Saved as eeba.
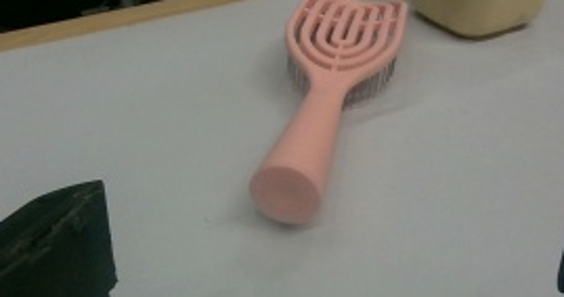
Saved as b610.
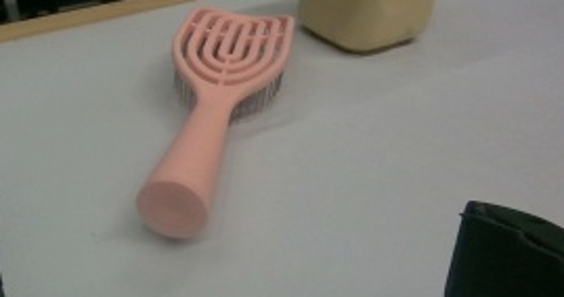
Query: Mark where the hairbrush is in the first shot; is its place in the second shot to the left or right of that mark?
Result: Left.
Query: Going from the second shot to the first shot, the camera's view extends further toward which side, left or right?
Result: Left.
